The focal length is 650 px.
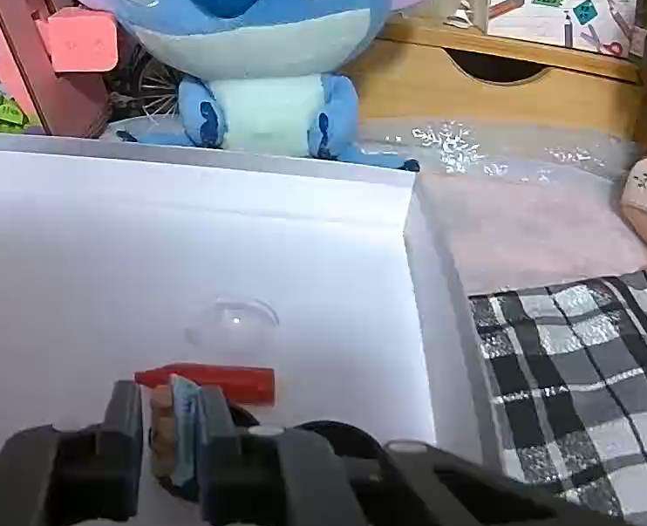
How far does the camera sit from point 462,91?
418 mm

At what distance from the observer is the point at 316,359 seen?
0.773 feet

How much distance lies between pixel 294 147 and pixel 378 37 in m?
0.13

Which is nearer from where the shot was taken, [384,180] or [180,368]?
[180,368]

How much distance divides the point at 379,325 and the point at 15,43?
22.9 centimetres

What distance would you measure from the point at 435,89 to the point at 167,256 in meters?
0.23

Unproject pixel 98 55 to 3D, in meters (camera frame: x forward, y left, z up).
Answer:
(0.331, 0.121, 0.116)

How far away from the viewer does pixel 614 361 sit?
24.1 centimetres

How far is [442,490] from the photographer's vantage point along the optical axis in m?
0.08

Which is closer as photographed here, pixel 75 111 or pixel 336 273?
pixel 336 273

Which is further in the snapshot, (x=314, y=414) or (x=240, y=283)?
(x=240, y=283)

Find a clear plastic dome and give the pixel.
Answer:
[231,319]

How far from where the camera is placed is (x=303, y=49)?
0.987ft

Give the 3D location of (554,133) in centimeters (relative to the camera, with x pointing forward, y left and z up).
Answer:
(42.7, -16.3, 8.6)

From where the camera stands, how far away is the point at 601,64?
415 millimetres

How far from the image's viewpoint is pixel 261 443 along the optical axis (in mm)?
92

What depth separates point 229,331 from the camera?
24.3cm

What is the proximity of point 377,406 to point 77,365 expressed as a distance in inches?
4.12
